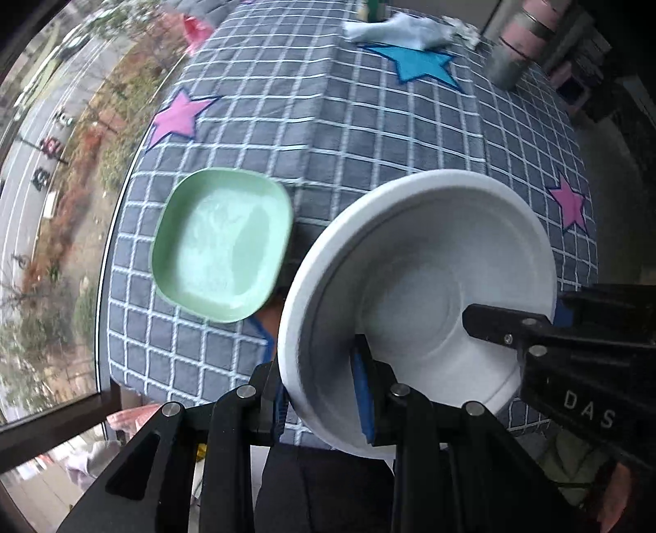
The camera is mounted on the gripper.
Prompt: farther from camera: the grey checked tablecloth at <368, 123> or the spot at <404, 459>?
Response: The grey checked tablecloth at <368, 123> is deeper.

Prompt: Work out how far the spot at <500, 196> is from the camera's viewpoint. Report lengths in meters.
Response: Close to 0.077 meters.

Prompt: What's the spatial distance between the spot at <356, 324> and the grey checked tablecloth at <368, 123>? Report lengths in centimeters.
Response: Around 24.5 centimeters, point to point.

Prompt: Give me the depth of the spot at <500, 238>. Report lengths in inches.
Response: It's roughly 4.0 inches from the lens.

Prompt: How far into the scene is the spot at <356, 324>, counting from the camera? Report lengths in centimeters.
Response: The camera is 13.5 centimeters from the spot at <356, 324>.

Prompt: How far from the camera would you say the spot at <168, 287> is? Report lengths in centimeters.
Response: Somewhere near 22.8 centimeters.

